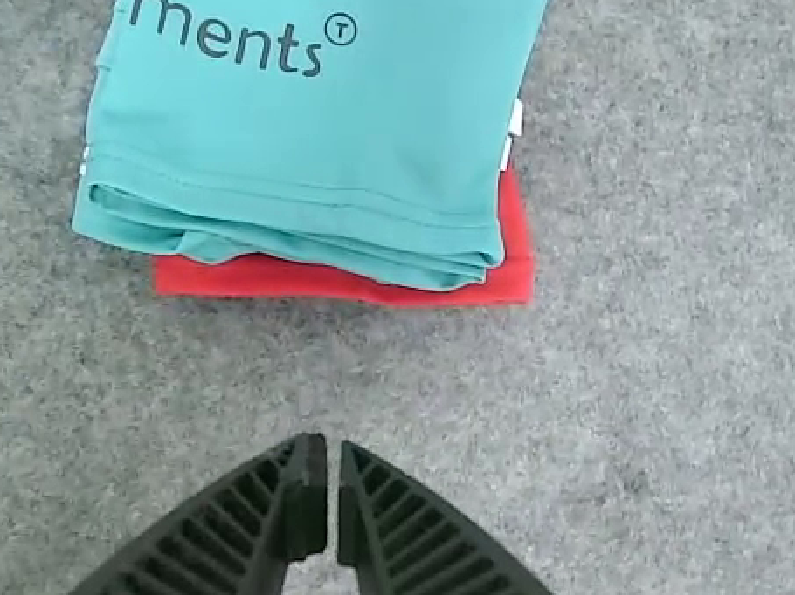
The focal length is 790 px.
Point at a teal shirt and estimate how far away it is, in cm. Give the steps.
Pixel: (331, 86)
Edge pixels: (93, 91), (521, 110)
Apparent span = √((521 - 93)² + (110 - 91)²) = 428 px
Real span ≈ 14.8 cm
Depth = focal length · real span / apparent span = 790 · 14.8 / 428 = 27.3 cm
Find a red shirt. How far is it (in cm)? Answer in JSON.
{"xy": [331, 278], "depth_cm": 27.9}
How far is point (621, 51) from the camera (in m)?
0.359
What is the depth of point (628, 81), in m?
0.360
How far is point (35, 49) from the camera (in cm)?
28.2
